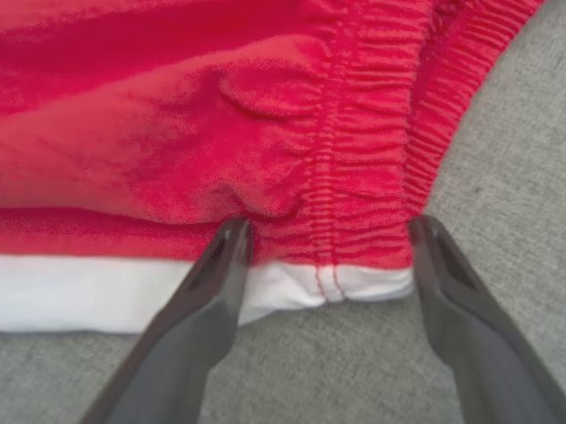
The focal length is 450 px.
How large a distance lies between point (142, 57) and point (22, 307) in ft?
0.22

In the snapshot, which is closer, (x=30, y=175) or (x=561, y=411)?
(x=561, y=411)

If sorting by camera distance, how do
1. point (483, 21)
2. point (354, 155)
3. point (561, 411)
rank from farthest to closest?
point (483, 21)
point (354, 155)
point (561, 411)

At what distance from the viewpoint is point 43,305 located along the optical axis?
0.11 m

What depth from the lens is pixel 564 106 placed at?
0.360ft

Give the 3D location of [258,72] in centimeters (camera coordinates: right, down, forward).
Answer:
(-0.5, -3.0, 9.6)

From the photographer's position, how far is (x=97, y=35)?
110 mm

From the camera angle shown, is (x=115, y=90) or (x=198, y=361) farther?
(x=115, y=90)

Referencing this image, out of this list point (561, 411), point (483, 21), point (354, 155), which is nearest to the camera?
point (561, 411)

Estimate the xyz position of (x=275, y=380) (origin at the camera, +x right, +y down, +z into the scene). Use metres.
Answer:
(-0.001, 0.035, 0.096)

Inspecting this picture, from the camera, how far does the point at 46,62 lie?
114 millimetres

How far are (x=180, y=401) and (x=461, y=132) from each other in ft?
0.28

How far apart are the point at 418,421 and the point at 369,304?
0.97 inches

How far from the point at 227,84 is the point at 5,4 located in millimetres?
64

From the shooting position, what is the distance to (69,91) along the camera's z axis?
0.375 feet

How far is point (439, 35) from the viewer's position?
114 mm

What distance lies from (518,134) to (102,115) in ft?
0.33

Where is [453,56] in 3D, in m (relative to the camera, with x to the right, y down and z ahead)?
(0.045, -0.041, 0.113)

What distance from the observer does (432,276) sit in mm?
81

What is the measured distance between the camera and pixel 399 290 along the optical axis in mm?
93

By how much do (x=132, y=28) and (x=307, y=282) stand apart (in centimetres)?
7.3

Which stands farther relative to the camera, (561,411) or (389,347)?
(389,347)

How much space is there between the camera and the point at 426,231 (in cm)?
9.2
